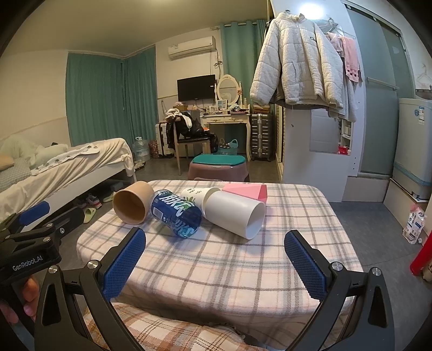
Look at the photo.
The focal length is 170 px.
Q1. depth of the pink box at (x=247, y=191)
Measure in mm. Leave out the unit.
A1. 351

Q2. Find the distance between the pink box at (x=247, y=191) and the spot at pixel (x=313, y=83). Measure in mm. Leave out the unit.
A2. 960

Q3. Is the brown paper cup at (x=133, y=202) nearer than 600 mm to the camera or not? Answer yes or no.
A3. yes

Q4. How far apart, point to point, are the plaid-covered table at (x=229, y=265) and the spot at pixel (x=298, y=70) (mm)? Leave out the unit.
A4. 1130

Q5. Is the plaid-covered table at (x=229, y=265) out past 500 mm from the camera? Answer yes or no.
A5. no

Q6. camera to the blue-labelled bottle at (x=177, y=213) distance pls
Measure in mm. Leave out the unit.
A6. 278

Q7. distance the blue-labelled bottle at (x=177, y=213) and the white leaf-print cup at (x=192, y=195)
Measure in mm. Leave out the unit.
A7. 82

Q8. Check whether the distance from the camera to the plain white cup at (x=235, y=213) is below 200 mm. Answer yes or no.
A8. no

